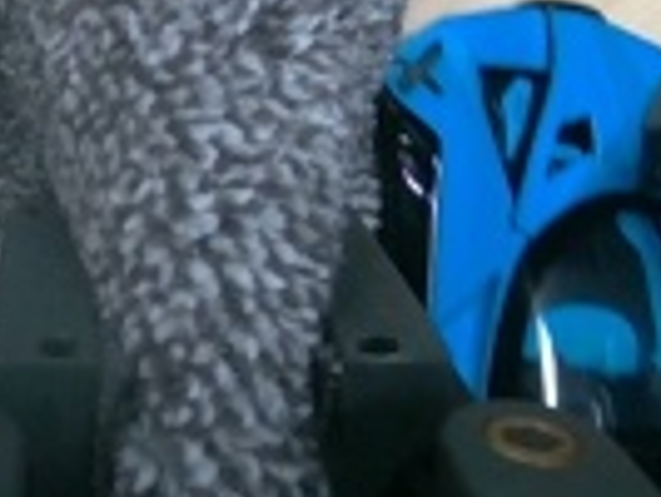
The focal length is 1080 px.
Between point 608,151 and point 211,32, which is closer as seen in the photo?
point 211,32

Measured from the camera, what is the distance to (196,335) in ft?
0.239

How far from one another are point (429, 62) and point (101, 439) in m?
0.074

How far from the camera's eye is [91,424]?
0.072m

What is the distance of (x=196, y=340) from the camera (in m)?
0.073

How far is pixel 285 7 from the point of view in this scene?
8.0cm

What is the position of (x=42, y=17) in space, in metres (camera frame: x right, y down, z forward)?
(-0.023, -0.018, 0.082)

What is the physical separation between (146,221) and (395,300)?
19 mm

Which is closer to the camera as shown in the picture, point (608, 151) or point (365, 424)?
point (365, 424)

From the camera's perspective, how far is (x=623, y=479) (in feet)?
0.225

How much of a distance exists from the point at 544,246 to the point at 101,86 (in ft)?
0.206

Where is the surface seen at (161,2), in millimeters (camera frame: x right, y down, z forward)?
(-12, -18, 79)

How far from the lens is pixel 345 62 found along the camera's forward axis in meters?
0.082

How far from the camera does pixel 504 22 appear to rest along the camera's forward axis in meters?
0.144

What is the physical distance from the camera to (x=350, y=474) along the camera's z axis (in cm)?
7.4

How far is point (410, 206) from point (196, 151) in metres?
0.048

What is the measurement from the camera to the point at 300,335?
2.95 inches

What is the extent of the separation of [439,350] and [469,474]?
0.038 feet

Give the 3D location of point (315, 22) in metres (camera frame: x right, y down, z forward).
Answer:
(-0.001, -0.017, 0.081)
